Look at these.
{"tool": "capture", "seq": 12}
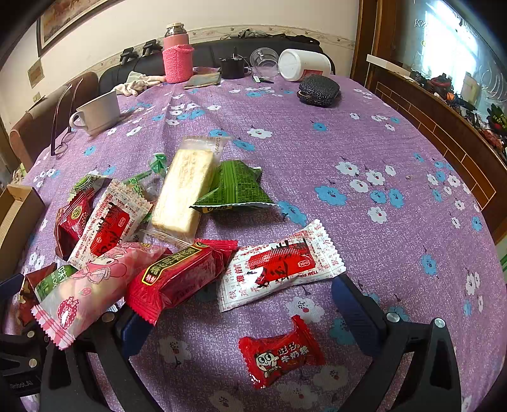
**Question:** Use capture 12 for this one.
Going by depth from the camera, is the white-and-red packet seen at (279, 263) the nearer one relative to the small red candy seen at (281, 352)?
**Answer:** no

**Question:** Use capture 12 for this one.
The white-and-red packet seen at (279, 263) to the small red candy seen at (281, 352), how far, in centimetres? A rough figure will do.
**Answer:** Straight line: 5cm.

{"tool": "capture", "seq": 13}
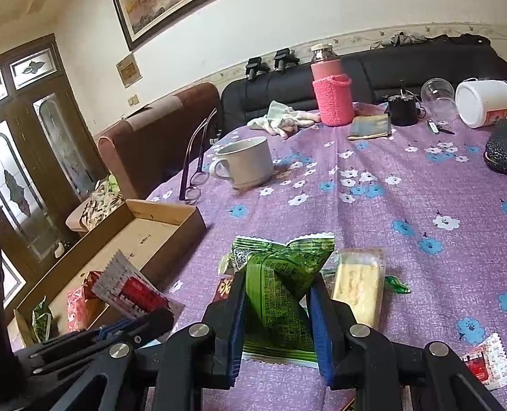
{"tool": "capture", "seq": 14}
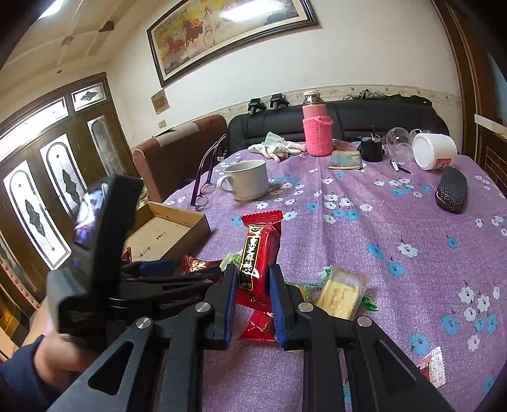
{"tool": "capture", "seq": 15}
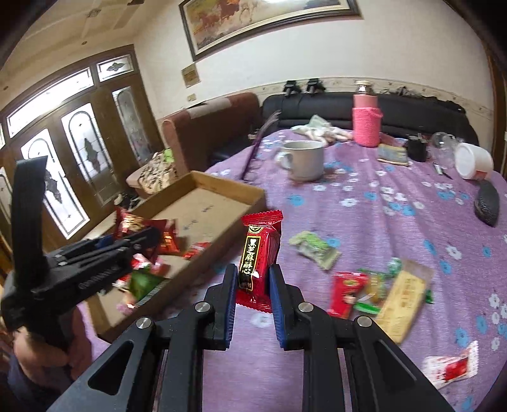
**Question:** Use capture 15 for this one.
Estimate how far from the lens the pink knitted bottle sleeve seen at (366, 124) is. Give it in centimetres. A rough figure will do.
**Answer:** 41cm, roughly.

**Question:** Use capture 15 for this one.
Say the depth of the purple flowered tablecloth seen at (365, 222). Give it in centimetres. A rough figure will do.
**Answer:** Looks like 24cm.

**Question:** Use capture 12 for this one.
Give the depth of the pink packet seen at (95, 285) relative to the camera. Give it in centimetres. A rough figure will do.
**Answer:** About 6cm.

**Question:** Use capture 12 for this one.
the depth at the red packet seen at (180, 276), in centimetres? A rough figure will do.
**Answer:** 8cm from the camera.

